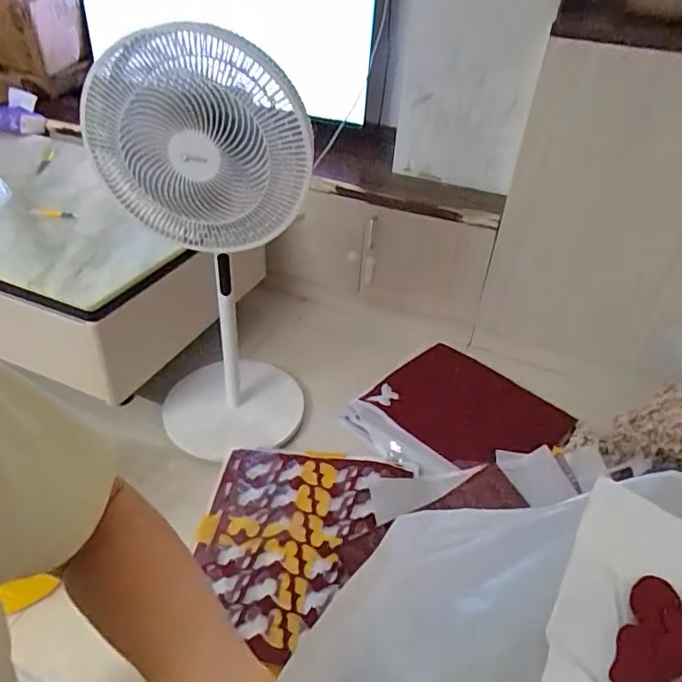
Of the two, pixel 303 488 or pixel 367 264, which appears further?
pixel 367 264

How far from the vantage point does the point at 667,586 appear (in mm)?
337

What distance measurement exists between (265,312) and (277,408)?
19.84 inches

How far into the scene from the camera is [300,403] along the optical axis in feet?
4.68

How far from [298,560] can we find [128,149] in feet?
2.64

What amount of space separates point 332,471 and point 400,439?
0.20 metres

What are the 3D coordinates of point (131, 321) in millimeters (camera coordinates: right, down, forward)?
(-521, -48, 1381)

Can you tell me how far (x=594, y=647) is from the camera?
1.019ft

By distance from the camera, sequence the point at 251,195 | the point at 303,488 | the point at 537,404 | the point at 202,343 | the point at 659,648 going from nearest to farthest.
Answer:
the point at 659,648, the point at 251,195, the point at 303,488, the point at 202,343, the point at 537,404

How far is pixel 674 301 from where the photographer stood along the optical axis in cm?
144.3

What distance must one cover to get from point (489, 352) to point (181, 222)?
3.454 ft

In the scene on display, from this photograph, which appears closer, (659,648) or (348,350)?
(659,648)

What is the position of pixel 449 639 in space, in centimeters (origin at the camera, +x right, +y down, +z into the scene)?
(6.5, 17.9, 33.2)

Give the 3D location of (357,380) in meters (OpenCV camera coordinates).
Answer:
(0.053, 0.125, 1.761)

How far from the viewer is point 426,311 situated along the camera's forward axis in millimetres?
1662

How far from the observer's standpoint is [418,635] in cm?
34.5

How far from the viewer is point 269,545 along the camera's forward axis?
1.11 metres

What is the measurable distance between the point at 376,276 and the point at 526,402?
0.54 m

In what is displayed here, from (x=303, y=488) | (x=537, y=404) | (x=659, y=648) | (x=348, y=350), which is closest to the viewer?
(x=659, y=648)

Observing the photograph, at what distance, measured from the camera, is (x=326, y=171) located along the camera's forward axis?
169.0 centimetres

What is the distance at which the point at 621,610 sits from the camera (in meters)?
0.33

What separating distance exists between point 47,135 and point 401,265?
1.08 m

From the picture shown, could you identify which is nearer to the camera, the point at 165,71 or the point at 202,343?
the point at 165,71
